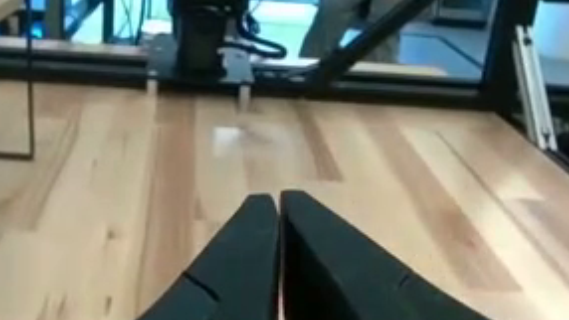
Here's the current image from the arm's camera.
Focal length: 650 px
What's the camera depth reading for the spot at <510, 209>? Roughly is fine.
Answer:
The spot at <510, 209> sits 572 mm from the camera.
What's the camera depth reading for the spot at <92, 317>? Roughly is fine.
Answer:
The spot at <92, 317> sits 368 mm from the camera.
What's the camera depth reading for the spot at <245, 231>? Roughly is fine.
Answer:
The spot at <245, 231> sits 89 mm from the camera.
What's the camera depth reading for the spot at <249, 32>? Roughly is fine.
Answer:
The spot at <249, 32> sits 770 mm from the camera.
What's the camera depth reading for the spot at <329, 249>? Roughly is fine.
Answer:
The spot at <329, 249> sits 84 mm from the camera.
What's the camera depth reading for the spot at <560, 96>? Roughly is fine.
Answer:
The spot at <560, 96> sits 835 mm from the camera.
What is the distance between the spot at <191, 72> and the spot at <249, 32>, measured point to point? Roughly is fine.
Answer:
A straight line from the spot at <191, 72> to the spot at <249, 32> would be 89 mm long.
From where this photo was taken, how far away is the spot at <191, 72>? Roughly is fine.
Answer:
Along the camera's viewing axis, the spot at <191, 72> is 739 mm out.
